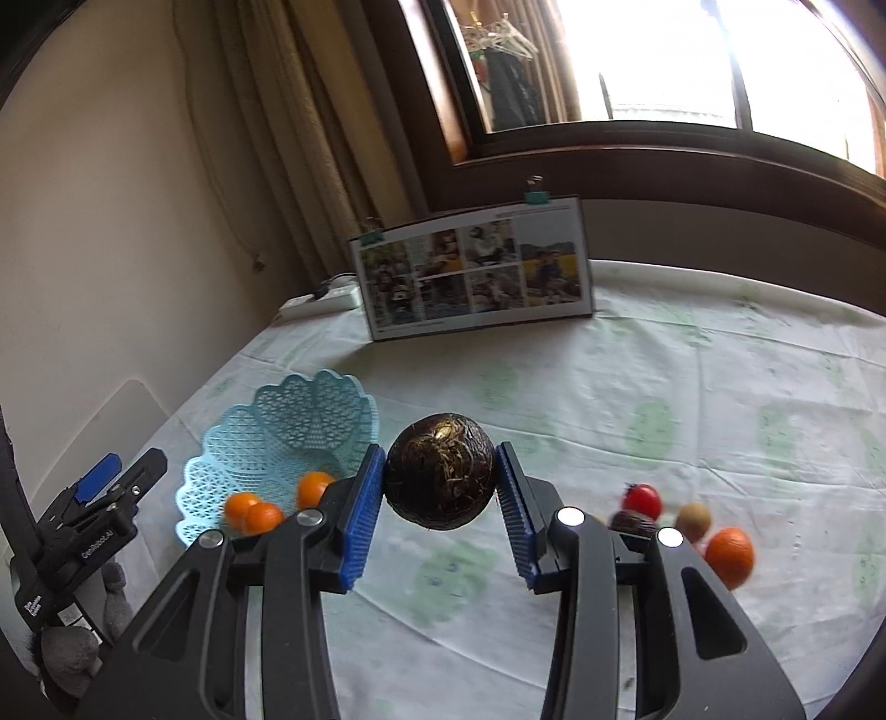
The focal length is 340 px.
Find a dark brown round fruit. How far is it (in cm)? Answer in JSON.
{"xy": [438, 471], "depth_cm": 10.3}
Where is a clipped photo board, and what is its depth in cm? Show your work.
Pixel: (505, 263)
Endpoints: (464, 212), (479, 327)
Size in pixels = sqrt((479 - 464)^2 + (327 - 212)^2) = 116 px
Physical size: about 14.1 cm
Distance from the camera = focal length * physical size / size in pixels = 340 * 14.1 / 116 = 41.3 cm
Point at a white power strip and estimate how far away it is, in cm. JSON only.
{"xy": [343, 298], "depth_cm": 57.5}
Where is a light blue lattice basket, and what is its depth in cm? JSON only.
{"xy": [303, 423], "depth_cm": 33.0}
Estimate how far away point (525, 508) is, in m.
0.082
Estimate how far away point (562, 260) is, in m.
0.360
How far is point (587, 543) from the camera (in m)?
0.064
